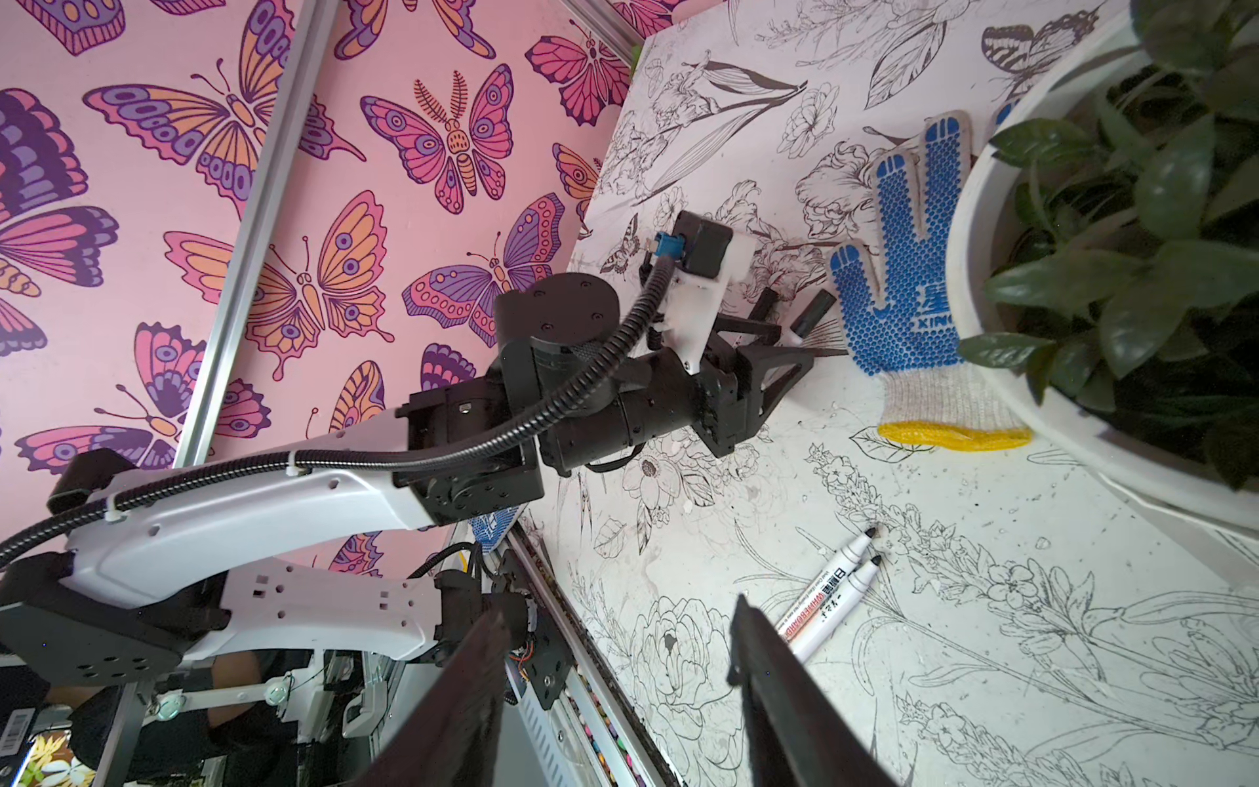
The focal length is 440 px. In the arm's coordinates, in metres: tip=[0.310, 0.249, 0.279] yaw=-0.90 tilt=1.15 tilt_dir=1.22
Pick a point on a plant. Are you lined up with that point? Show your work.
Plant: at (1130, 277)
Spot straight below the gripper: (966, 607)
Offset right in the picture ~ 0.097 m
Offset up in the picture ~ 0.069 m
Picture right, in the arm's axes = (cos(yaw), sin(yaw)) = (cos(-0.90), sin(-0.90)) = (0.622, -0.783)
Picture up, in the arm's axes = (-sin(yaw), cos(yaw)) = (0.783, 0.622)
Move = offset right * picture right + offset up * picture up = 0.097 * (0.622, -0.783) + 0.069 * (0.783, 0.622) = (0.114, -0.033) m
Goal = tip + move = (0.310, 0.249) + (0.114, -0.033) = (0.424, 0.216) m
Length of the move = sqrt(0.114**2 + (-0.033)**2) = 0.119 m
Lined up (within 0.02 m)? 0.119 >= 0.02, so no
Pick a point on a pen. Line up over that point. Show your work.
Pen: at (850, 553)
Spot straight below the gripper: (966, 607)
Offset right in the picture ~ -0.053 m
Offset up in the picture ~ 0.031 m
Picture right, in the arm's axes = (cos(yaw), sin(yaw)) = (cos(-0.90), sin(-0.90)) = (0.622, -0.783)
Picture up, in the arm's axes = (-sin(yaw), cos(yaw)) = (0.783, 0.622)
Move = offset right * picture right + offset up * picture up = -0.053 * (0.622, -0.783) + 0.031 * (0.783, 0.622) = (-0.009, 0.061) m
Goal = tip + move = (0.310, 0.249) + (-0.009, 0.061) = (0.301, 0.310) m
Length of the move = sqrt((-0.009)**2 + 0.061**2) = 0.062 m
Lined up before the move (within 0.02 m)? 0.062 >= 0.02, so no
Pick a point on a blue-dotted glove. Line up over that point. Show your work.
Blue-dotted glove: at (941, 408)
Spot straight below the gripper: (966, 607)
Offset right in the picture ~ 0.021 m (measured parallel to the ground, though from here the point appears left of the landing spot)
Offset up in the picture ~ 0.105 m
Picture right, in the arm's axes = (cos(yaw), sin(yaw)) = (cos(-0.90), sin(-0.90)) = (0.622, -0.783)
Picture up, in the arm's axes = (-sin(yaw), cos(yaw)) = (0.783, 0.622)
Move = offset right * picture right + offset up * picture up = 0.021 * (0.622, -0.783) + 0.105 * (0.783, 0.622) = (0.095, 0.049) m
Goal = tip + move = (0.310, 0.249) + (0.095, 0.049) = (0.405, 0.298) m
Length of the move = sqrt(0.095**2 + 0.049**2) = 0.107 m
Lined up before the move (within 0.02 m)? 0.107 >= 0.02, so no
